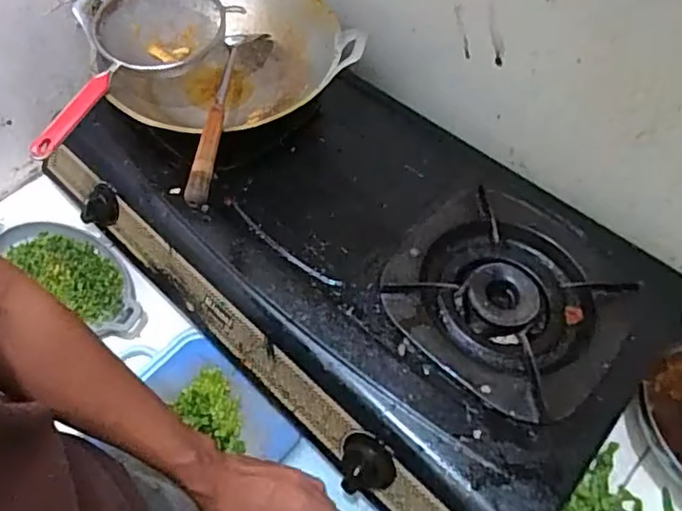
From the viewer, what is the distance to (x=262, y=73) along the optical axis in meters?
0.771

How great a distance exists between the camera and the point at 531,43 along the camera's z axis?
26.03 inches

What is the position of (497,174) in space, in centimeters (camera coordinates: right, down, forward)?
(18.1, -10.0, 74.5)

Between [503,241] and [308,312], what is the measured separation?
23.0cm

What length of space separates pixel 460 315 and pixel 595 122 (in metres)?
0.255

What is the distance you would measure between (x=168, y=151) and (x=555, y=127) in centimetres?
46.1

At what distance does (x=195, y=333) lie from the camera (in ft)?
2.342

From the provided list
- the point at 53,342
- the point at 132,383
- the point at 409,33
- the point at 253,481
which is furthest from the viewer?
the point at 409,33

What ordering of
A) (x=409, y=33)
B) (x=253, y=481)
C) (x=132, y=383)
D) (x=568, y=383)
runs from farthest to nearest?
1. (x=409, y=33)
2. (x=568, y=383)
3. (x=253, y=481)
4. (x=132, y=383)

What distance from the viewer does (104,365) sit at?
1.470 feet

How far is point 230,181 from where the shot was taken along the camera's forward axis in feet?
2.364

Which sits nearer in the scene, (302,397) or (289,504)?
(289,504)

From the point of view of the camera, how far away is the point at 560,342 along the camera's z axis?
2.160ft

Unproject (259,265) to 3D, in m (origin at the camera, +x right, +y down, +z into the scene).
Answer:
(-0.090, 0.008, 0.654)

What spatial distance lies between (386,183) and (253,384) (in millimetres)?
277

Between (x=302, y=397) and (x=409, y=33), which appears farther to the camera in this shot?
(x=409, y=33)

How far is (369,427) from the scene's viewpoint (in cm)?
60.8

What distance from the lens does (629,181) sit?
2.313 feet

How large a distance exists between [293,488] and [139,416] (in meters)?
0.168

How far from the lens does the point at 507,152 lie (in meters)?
0.786

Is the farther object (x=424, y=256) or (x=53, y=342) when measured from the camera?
(x=424, y=256)

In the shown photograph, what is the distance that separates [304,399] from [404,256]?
0.183 metres

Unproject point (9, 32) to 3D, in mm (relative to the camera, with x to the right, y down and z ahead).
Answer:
(-400, -267, 653)
